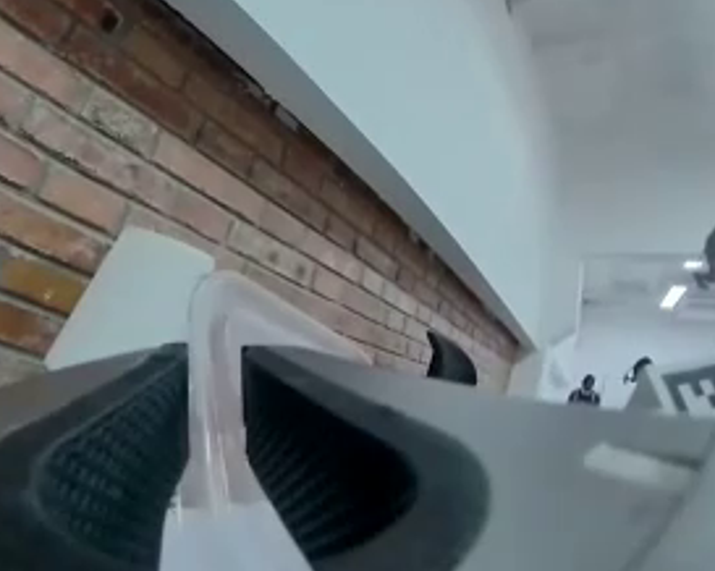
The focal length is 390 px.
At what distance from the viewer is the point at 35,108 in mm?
317

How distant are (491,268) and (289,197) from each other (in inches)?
36.27

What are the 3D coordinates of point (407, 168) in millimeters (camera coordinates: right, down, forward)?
(107, -228, 811)

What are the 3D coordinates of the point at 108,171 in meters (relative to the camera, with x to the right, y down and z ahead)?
(-0.310, -0.133, 0.419)

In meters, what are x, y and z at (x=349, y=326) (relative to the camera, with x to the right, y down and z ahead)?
(-0.017, 0.094, 0.984)

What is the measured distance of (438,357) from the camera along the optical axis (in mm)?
1019

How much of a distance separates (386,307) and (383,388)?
1.035 meters

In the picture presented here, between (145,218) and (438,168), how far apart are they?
70.0 cm

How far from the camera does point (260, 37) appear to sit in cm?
44.6

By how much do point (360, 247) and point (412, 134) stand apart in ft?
0.946

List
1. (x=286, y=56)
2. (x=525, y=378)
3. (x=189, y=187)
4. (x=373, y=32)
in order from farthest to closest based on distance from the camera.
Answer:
(x=525, y=378) > (x=373, y=32) > (x=189, y=187) > (x=286, y=56)

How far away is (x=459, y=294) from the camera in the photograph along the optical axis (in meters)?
1.651

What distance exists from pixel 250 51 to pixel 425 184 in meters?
0.522

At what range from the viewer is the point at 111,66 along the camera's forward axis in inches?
15.08

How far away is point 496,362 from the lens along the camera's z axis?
241.7 cm

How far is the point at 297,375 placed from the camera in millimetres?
104

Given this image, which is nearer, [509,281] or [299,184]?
[299,184]

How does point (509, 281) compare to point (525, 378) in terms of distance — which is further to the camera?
point (525, 378)

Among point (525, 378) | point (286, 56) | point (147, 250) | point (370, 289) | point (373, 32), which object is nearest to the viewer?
point (147, 250)

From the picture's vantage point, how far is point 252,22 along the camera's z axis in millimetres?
416

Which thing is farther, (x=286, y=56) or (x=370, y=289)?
(x=370, y=289)

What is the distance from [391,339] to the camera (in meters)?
1.189

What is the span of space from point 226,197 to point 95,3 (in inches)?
14.14
